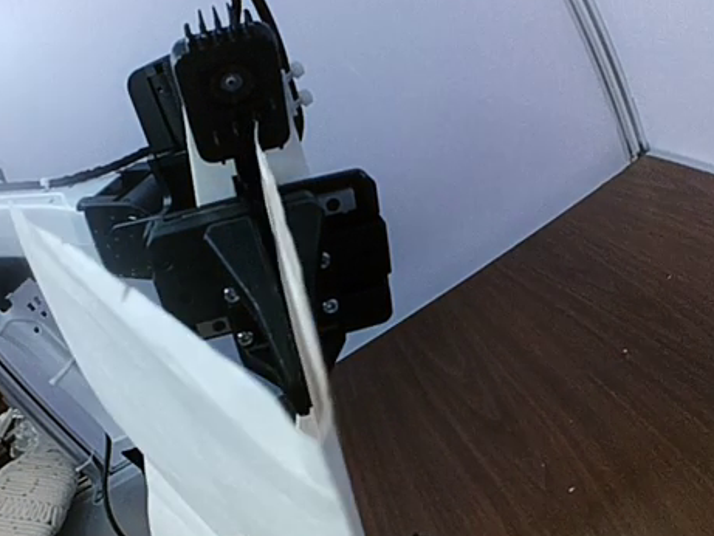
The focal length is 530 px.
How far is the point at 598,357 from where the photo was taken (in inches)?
18.43

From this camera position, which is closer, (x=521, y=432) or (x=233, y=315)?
(x=233, y=315)

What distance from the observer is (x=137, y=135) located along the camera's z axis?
59.4cm

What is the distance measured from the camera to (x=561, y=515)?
0.357 meters

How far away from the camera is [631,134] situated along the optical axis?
740mm

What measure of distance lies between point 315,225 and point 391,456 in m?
0.382

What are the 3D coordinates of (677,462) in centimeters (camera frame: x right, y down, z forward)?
(24.9, 14.5, 33.4)

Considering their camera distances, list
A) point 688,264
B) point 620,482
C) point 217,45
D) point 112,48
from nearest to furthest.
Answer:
1. point 217,45
2. point 620,482
3. point 688,264
4. point 112,48

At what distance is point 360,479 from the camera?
0.503m

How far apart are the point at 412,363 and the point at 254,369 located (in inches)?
17.17

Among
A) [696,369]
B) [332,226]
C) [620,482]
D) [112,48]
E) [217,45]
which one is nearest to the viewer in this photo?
[217,45]

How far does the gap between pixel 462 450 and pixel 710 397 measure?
23.2cm

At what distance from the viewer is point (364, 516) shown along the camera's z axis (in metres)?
0.460

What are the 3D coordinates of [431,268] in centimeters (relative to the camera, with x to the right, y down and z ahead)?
(10.7, 0.1, 75.2)

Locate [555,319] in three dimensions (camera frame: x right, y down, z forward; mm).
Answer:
(216, 55, 545)

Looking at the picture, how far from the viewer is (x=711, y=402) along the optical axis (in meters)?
0.355

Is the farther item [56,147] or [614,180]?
[614,180]

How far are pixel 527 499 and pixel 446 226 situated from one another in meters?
0.428

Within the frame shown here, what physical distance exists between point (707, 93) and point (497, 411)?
0.481 m

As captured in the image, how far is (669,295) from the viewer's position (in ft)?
1.558

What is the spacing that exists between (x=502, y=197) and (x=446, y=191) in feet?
0.298

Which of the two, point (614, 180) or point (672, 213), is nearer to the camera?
point (672, 213)

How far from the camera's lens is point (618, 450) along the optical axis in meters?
0.375
